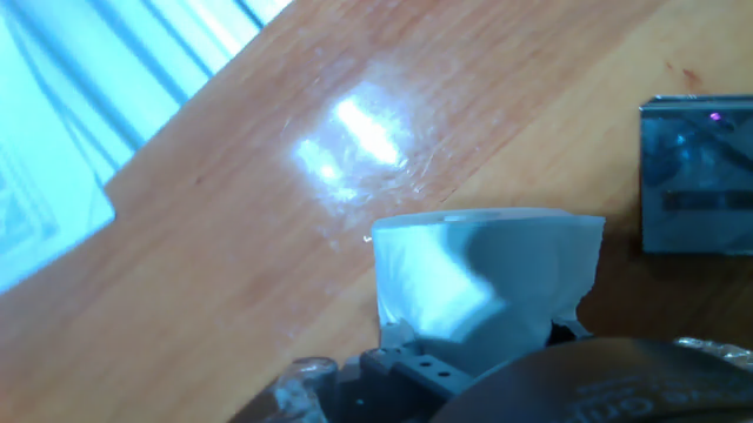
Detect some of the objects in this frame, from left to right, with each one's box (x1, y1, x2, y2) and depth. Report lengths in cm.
1. white paper: [0, 26, 114, 294]; 38.6 cm
2. dark shiny box: [640, 95, 753, 255]; 34.3 cm

